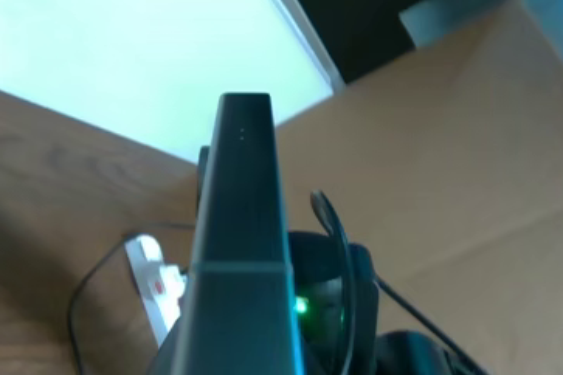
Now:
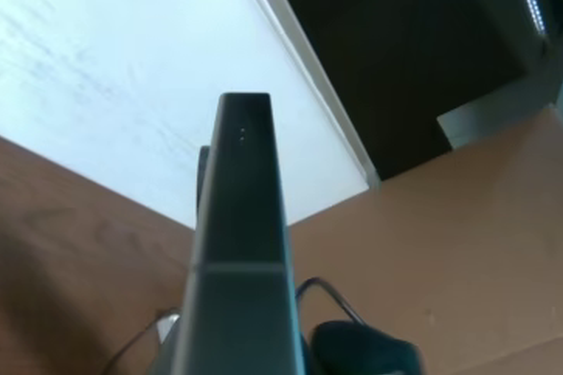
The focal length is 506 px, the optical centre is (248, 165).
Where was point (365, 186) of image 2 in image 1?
[329, 91]
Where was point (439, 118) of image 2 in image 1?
[401, 14]
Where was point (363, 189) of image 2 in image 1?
[327, 95]
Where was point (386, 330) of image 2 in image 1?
[356, 233]
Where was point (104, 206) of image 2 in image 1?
[55, 131]
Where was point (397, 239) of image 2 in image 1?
[364, 143]
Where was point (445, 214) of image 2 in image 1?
[411, 114]
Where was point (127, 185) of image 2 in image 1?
[78, 107]
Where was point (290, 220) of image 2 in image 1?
hidden
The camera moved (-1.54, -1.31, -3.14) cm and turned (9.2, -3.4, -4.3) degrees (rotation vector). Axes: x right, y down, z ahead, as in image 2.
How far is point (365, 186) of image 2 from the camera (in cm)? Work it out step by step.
Match in image 1: (329, 91)
Lens distortion: small
With the camera's turn undone = (329, 91) rotated by (-9.2, 3.4, 4.3) degrees = (362, 180)
Parallax in y = 180 - 186 = -6 px, too small to triangulate
Depth by eye ≈ 114.3 cm
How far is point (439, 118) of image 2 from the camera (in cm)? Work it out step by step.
Match in image 1: (401, 14)
Lens distortion: small
With the camera's turn undone = (401, 14) rotated by (-9.2, 3.4, 4.3) degrees = (437, 110)
Parallax in y = 110 - 118 = -8 px, too small to triangulate
Depth by eye ≈ 112.5 cm
